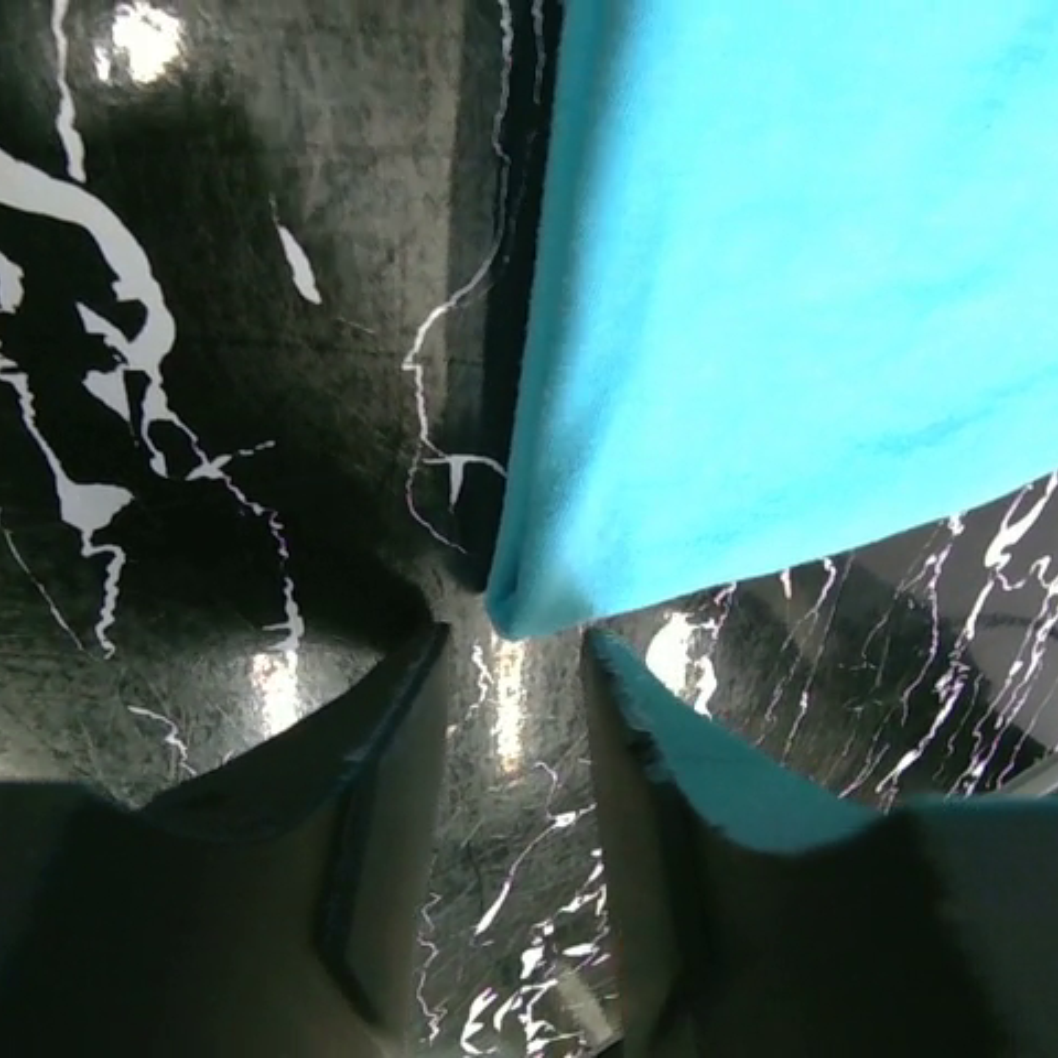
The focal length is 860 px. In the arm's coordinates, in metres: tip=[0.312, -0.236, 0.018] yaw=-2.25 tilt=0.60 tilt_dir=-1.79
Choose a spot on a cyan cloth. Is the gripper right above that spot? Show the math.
Cyan cloth: pixel (882, 258)
Where the gripper would land: (504, 642)
Error right in the picture ~ 0.070 m
Error up in the picture ~ 0.058 m
Picture right, in the arm's axes = (cos(yaw), sin(yaw)) = (cos(-2.25), sin(-2.25)) = (-0.628, -0.778)
Picture up, in the arm's axes = (-sin(yaw), cos(yaw)) = (0.778, -0.628)
Move = error right * picture right + error up * picture up = 0.070 * (-0.628, -0.778) + 0.058 * (0.778, -0.628) = (0.001, -0.091) m
New position = tip + move = (0.312, -0.236) + (0.001, -0.091) = (0.313, -0.327) m
Length of the move = sqrt(0.001**2 + (-0.091)**2) = 0.091 m
Lined up (within 0.02 m)? 0.091 >= 0.02, so no
